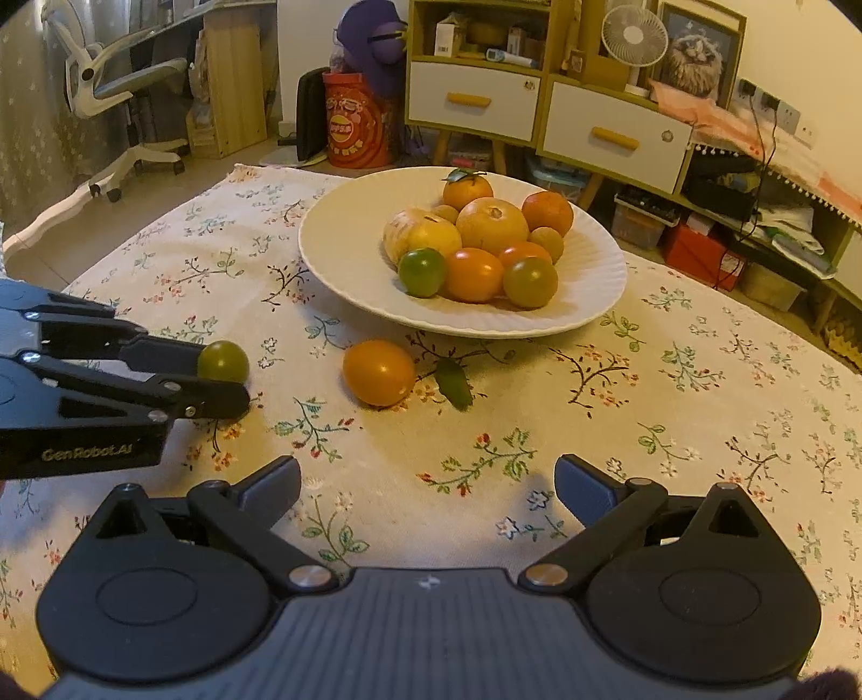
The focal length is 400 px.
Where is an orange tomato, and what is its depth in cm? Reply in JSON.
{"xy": [474, 273], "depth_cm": 22.2}
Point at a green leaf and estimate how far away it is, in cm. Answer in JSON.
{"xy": [450, 375], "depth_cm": 21.1}
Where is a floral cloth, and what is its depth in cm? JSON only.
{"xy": [683, 390], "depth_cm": 20.5}
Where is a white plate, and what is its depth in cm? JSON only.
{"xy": [342, 229], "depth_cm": 25.3}
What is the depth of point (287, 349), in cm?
21.9
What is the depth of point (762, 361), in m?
0.231
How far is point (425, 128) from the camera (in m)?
1.055
